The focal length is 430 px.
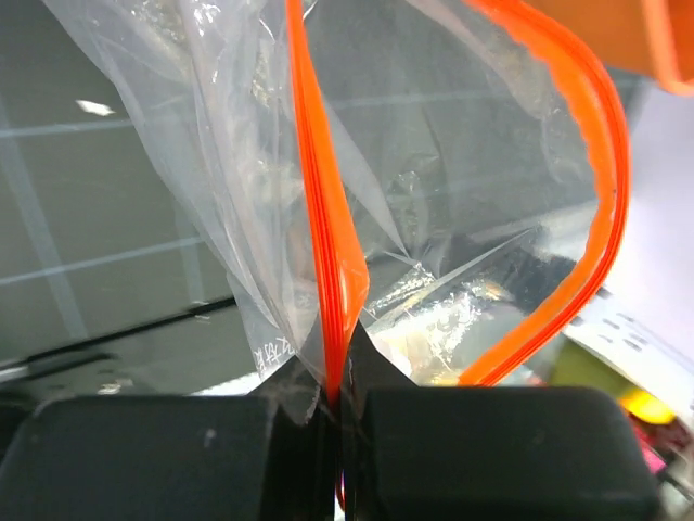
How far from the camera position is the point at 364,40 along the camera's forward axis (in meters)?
0.364

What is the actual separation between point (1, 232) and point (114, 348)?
0.461 ft

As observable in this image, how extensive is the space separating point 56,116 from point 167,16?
0.335ft

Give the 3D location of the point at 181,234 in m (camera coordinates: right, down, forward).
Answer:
(-0.148, -0.025, 0.378)

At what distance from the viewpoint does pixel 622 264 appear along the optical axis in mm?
798

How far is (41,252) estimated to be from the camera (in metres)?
0.327

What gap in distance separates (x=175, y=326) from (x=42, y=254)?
132 millimetres

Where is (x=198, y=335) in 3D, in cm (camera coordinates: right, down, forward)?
(-15.4, 7.5, 44.0)

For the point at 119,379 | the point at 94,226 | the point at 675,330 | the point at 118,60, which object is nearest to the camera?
the point at 118,60

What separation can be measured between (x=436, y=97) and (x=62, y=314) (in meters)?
0.396

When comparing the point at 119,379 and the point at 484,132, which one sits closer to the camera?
the point at 119,379

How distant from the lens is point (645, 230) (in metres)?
0.742

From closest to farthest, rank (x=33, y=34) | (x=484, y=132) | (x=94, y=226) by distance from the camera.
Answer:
(x=33, y=34) < (x=94, y=226) < (x=484, y=132)

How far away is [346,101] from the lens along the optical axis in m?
0.378

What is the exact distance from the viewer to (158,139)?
0.324 meters

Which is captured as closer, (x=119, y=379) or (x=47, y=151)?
(x=47, y=151)

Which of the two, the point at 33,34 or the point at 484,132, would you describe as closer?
the point at 33,34

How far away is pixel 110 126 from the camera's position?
0.308 m

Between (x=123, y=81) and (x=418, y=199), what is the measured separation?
0.296 metres

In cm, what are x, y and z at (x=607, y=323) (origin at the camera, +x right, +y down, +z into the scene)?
(30.3, 7.1, 49.3)

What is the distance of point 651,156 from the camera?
27.27 inches

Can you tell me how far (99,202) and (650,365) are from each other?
1.866ft

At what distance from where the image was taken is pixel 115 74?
293 millimetres
